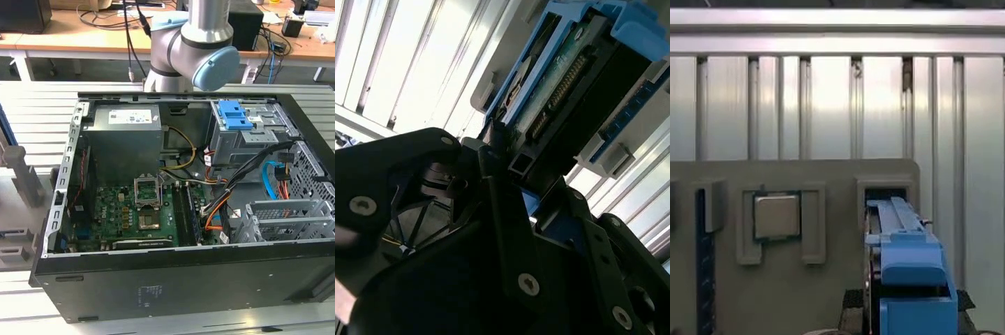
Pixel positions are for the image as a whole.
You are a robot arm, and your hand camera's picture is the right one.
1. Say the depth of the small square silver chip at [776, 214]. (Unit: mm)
325 millimeters.
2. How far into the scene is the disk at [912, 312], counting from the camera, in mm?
121 millimeters.
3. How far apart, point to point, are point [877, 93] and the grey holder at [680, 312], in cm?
22 centimeters.
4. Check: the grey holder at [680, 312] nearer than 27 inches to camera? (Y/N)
Y.
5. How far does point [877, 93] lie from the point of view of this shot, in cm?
34 centimeters.
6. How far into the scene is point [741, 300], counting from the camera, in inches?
13 inches.
